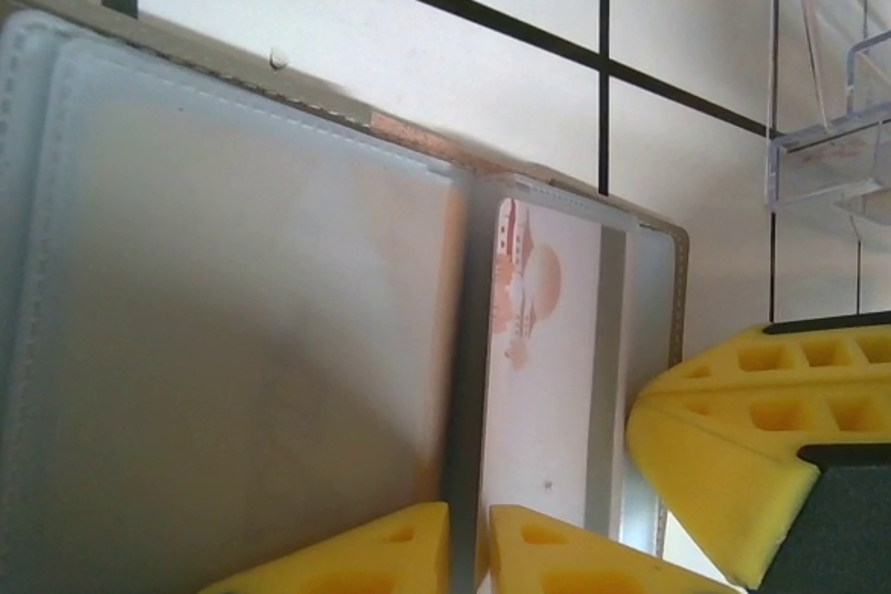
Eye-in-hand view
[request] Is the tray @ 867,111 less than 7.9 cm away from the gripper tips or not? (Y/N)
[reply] N
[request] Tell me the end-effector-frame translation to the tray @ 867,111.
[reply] right: 12.1 cm, up: 4.7 cm, forward: 12.0 cm
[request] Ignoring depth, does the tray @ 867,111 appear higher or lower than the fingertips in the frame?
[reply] higher
